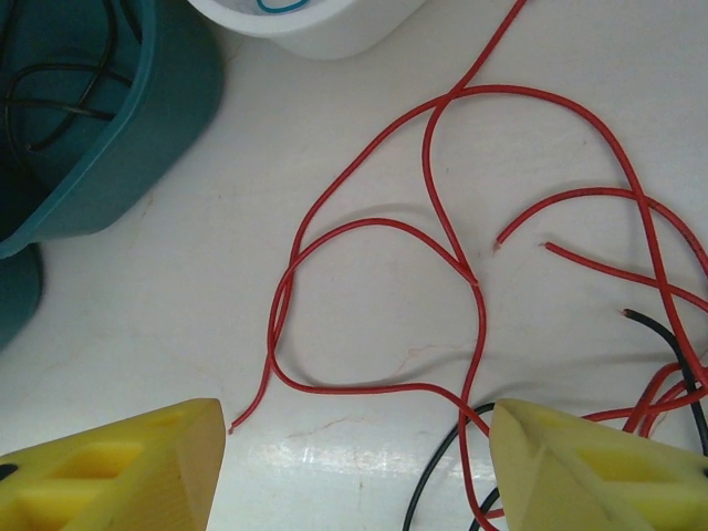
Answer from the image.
Is 9 centimetres more than the distance from the fingertips to the dark teal plastic tray at x=102, y=166?
a: No
b: Yes
a
